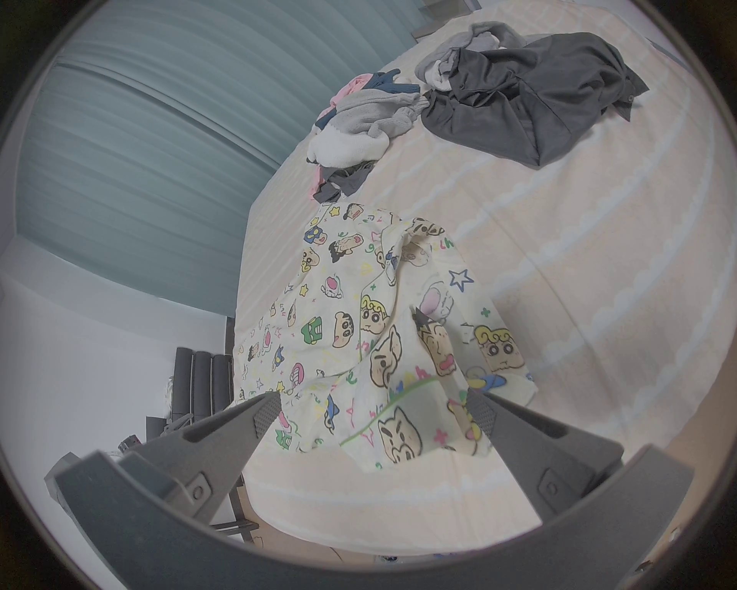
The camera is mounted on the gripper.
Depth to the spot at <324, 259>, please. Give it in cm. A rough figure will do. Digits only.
32

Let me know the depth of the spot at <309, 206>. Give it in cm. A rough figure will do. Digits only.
49

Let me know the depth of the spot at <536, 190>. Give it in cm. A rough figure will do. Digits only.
16

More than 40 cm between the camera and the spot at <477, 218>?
nope

